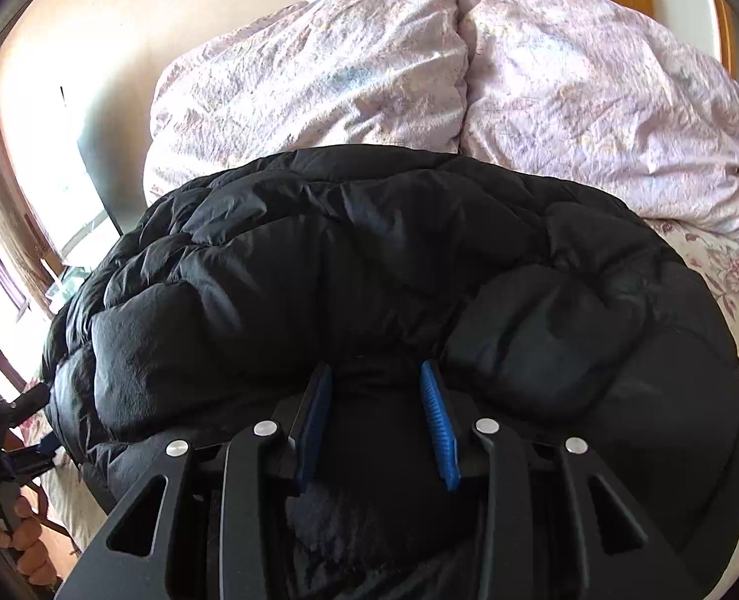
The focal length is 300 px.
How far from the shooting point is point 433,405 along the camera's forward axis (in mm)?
97

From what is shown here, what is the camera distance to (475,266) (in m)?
0.128

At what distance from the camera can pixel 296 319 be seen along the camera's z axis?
4.91 inches

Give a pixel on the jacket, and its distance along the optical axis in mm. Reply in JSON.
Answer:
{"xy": [378, 269], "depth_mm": 131}

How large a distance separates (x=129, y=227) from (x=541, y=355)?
50.46 inches

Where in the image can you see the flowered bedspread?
(737, 279)

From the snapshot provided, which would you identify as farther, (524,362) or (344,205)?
(344,205)

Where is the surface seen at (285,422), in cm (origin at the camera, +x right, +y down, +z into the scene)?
(-2.5, 3.7, 8.3)

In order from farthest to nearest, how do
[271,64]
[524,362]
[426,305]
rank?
[271,64], [426,305], [524,362]

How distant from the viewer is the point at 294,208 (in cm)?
15.0

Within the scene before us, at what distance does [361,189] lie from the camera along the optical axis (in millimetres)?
144

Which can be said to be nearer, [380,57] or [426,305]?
[426,305]

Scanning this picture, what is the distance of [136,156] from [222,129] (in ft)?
1.984

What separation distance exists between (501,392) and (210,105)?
0.573 metres

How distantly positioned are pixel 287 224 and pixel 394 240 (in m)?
0.053

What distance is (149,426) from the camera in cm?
9.6

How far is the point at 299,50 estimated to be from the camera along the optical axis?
1.026ft

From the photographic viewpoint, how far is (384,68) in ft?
0.972

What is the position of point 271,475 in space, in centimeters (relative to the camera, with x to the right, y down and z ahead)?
(-2.4, 4.3, 6.2)
